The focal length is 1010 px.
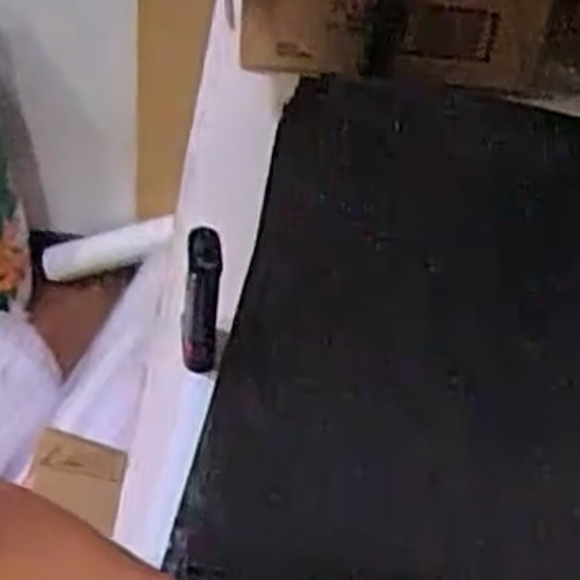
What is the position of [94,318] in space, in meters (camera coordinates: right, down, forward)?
(-0.358, 0.051, 1.849)

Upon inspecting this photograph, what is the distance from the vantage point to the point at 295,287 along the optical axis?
27.65 inches

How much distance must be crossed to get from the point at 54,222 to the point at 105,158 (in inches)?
6.07

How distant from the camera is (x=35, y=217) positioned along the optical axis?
6.011 feet

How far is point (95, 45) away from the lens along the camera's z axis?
168.8 cm

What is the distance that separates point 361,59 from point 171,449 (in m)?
0.838

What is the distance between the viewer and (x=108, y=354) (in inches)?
60.58

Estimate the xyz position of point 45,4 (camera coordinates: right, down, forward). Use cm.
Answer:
(-41.3, -48.0, 165.1)

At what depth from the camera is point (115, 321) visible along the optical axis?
154.1cm

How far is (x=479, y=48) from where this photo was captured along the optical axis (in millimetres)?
843

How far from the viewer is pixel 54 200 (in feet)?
5.934

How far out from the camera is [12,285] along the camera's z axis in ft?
5.892

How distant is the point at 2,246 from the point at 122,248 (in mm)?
204

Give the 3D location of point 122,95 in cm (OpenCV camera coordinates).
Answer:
(-29.8, -34.3, 175.5)

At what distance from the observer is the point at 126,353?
5.039 ft

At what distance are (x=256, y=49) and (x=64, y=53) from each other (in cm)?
87.0
